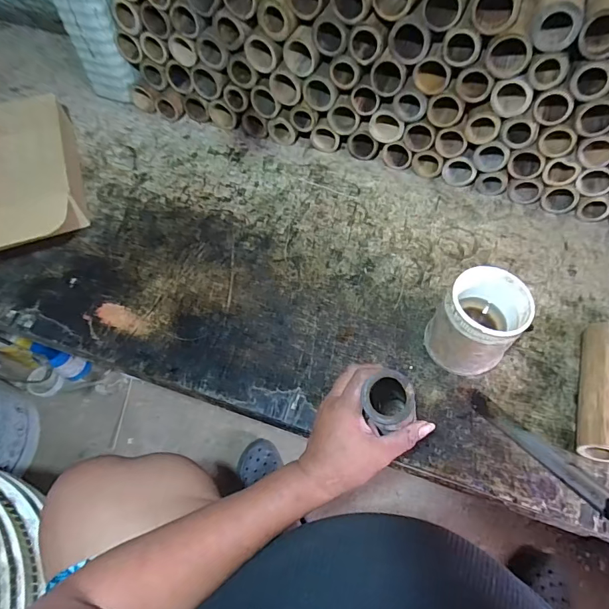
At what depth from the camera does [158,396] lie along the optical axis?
3.694 ft

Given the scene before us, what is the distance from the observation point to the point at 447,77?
0.635m

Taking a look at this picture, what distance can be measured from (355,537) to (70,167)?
77.5 centimetres

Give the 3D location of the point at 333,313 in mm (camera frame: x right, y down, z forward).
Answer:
(44, 16, 626)

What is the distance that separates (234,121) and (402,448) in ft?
2.276

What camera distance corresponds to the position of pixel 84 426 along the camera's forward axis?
3.719 ft

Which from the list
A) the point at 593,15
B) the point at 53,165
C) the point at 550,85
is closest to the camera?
the point at 593,15

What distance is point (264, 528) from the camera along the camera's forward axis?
373 mm

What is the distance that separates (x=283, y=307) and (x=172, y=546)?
35.6 centimetres

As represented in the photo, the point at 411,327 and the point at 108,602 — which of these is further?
the point at 411,327

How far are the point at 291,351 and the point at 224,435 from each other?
56.4 centimetres

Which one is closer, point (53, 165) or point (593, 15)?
point (593, 15)

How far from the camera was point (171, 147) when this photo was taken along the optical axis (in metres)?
0.837

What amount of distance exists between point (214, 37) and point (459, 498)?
1.057 m

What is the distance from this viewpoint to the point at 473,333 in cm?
48.8

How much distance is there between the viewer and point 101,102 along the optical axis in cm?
91.3

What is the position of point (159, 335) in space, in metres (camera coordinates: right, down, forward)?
(-0.211, 0.047, 0.622)

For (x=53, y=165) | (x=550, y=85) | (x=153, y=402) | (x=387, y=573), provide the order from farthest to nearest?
(x=153, y=402), (x=53, y=165), (x=550, y=85), (x=387, y=573)

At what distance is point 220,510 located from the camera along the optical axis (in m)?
0.381

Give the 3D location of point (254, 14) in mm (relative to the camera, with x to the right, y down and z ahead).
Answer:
(-74, -434, 673)

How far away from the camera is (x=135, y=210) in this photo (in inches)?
29.56

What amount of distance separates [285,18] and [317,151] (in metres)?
0.213

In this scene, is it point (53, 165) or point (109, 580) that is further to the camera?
point (53, 165)
